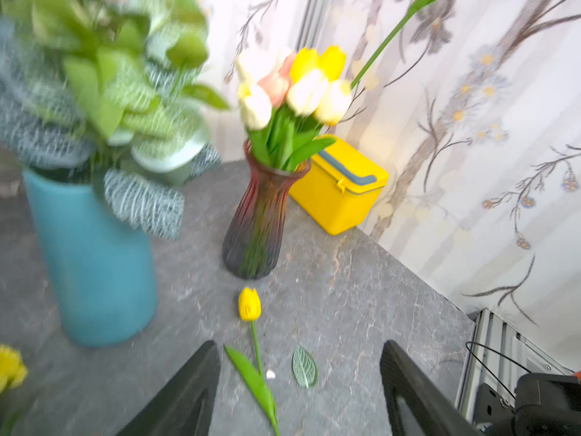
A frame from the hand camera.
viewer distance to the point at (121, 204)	7.2 inches.
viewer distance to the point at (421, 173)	23.2 inches.
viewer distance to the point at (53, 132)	6.7 inches.
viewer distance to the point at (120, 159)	7.6 inches.
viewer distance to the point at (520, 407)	10.9 inches.
